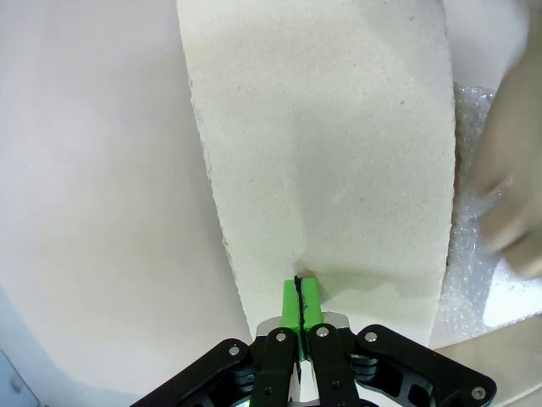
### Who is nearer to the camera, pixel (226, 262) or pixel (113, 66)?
pixel (113, 66)

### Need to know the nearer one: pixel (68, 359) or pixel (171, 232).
pixel (171, 232)

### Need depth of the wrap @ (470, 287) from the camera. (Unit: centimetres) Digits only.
24.6

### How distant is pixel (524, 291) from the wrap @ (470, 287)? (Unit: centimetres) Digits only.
8.9

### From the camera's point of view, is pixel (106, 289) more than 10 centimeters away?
yes

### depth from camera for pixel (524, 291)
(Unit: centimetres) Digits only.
24.5

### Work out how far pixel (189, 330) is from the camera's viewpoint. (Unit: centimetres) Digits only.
29.0

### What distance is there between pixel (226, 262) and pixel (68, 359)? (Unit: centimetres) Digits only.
33.8

